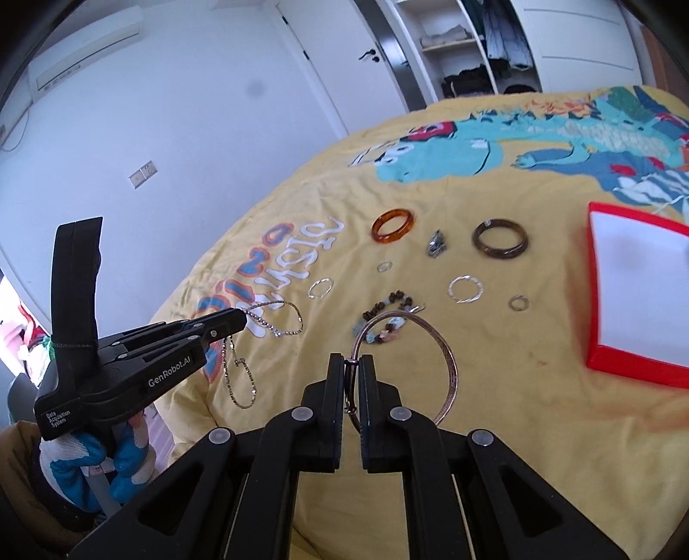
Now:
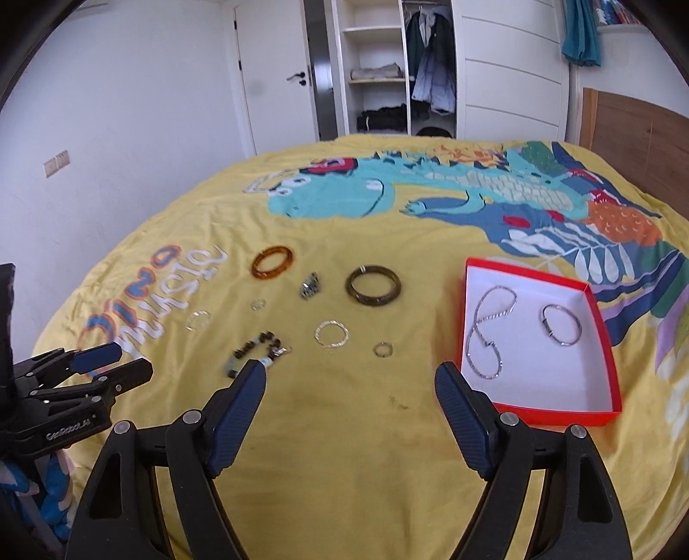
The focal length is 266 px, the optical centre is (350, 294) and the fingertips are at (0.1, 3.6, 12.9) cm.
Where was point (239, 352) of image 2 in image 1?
[368, 314]
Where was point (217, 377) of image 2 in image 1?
[346, 340]
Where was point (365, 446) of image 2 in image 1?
[504, 407]
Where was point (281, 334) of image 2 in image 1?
[412, 292]
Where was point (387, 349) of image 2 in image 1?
[522, 303]
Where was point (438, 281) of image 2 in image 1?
[563, 231]
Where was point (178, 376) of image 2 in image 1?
[301, 344]
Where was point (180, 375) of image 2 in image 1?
[304, 343]
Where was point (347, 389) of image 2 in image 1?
[486, 345]
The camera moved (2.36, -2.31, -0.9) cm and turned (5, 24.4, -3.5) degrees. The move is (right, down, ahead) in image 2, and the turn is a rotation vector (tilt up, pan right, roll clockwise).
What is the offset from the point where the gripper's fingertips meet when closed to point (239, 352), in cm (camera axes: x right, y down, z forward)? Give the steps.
Same point in image 1: (368, 314)
Lens distortion: too large to triangulate
Depth by eye ≈ 29.2 cm
Right of the camera ≈ -13.2 cm
Down from the camera ≈ 7.0 cm
Offset = (right, down, depth) - fingertips = (-13.2, 7.0, 29.2) - (0.1, 3.6, 12.9) = (-13.3, 3.4, 16.3) cm
If I closed now, would that point be between the fingertips? no
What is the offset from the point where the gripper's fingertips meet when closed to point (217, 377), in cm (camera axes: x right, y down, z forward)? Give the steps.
Same point in image 1: (346, 340)
Lens distortion: too large to triangulate
Depth by eye ≈ 27.0 cm
Right of the camera ≈ -15.4 cm
Down from the camera ≈ 9.6 cm
Offset = (right, down, depth) - fingertips = (-15.4, 9.6, 27.0) - (0.1, 3.6, 12.9) = (-15.5, 6.0, 14.1) cm
If I closed now, would that point be between the fingertips? no
